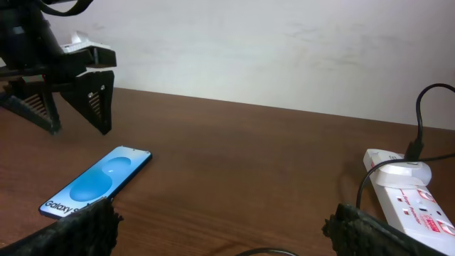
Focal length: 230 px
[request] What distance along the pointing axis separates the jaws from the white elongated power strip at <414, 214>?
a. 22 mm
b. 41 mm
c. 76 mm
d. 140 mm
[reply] d. 140 mm
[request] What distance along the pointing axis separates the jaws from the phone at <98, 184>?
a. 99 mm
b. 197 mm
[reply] b. 197 mm
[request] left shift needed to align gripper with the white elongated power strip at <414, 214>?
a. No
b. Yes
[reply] a. No
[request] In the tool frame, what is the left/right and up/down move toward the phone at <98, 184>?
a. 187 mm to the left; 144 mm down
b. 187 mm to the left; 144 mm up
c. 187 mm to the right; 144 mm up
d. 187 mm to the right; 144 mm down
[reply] a. 187 mm to the left; 144 mm down
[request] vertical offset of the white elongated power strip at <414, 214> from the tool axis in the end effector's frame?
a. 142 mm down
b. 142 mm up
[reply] a. 142 mm down
